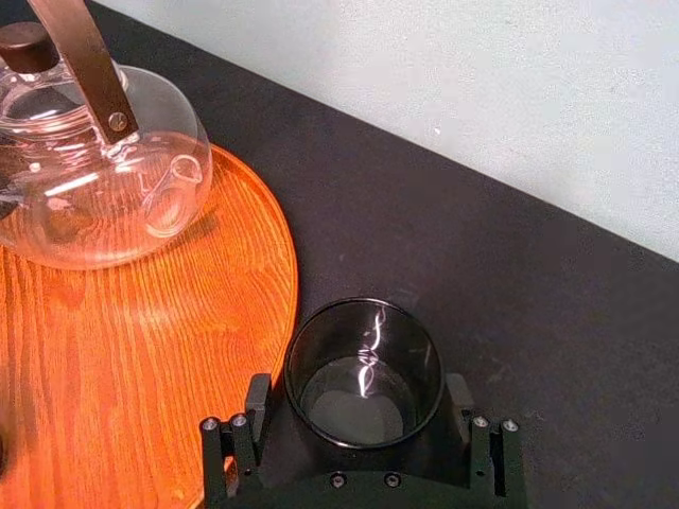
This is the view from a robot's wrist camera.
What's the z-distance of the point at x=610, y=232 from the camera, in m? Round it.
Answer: 0.29
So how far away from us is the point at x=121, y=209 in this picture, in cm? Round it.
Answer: 23
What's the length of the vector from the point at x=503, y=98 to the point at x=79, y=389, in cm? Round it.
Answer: 32
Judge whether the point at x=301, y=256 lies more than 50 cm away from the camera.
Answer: no
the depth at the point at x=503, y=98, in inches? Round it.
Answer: 11
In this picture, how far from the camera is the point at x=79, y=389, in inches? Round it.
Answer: 9
